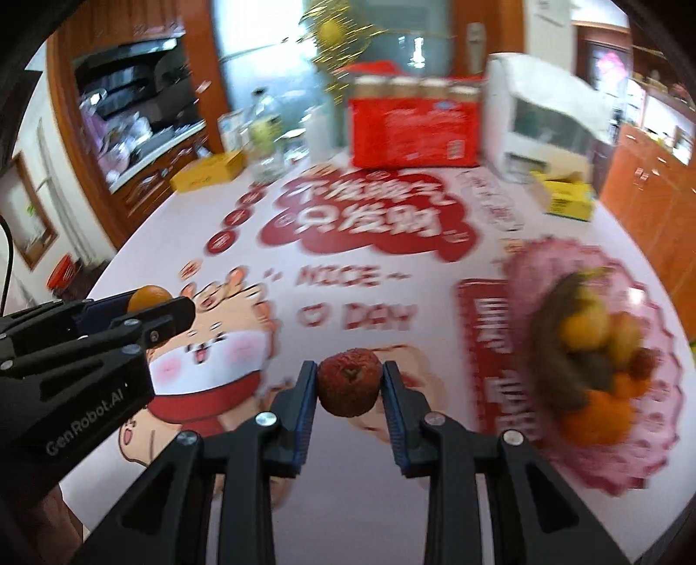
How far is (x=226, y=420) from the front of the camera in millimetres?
203

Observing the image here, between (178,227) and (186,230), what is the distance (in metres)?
0.04

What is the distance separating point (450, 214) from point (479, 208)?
0.212 ft

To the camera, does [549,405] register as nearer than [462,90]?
Yes

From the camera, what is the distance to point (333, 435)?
193mm

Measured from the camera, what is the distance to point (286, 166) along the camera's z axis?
0.55 meters

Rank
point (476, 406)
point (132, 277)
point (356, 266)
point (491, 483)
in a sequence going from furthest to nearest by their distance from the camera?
point (132, 277) → point (356, 266) → point (476, 406) → point (491, 483)

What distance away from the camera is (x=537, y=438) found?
0.546 ft

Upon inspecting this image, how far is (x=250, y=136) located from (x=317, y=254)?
1.426 ft

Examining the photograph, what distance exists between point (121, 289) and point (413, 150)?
603mm

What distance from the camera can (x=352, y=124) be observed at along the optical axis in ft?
1.41

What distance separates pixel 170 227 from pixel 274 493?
50.5 centimetres

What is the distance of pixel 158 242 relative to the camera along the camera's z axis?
0.40 m

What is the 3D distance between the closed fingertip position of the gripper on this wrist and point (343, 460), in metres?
0.10

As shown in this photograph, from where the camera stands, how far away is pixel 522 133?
365mm

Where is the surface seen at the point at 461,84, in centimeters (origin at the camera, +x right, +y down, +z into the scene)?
(23.3, -44.4, 37.7)

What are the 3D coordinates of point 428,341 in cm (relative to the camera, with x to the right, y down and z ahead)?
(7.5, 4.0, 24.2)

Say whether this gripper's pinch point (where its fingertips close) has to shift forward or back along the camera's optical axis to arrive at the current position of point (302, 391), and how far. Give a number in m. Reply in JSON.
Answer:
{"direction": "back", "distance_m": 0.032}

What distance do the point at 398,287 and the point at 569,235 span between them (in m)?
0.35

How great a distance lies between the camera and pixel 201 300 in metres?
0.30

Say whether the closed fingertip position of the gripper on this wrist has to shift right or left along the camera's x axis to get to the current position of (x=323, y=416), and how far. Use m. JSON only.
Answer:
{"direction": "left", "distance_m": 0.022}

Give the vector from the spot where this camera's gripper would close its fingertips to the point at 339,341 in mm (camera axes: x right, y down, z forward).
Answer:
(-10, 3, 121)

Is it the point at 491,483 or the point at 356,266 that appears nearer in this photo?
the point at 491,483

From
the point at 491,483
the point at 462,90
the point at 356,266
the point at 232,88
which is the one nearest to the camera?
the point at 491,483

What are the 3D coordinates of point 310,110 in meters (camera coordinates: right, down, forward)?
(-0.083, -0.410, 0.467)

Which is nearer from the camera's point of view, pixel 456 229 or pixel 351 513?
pixel 351 513

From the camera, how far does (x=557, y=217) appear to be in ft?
1.23
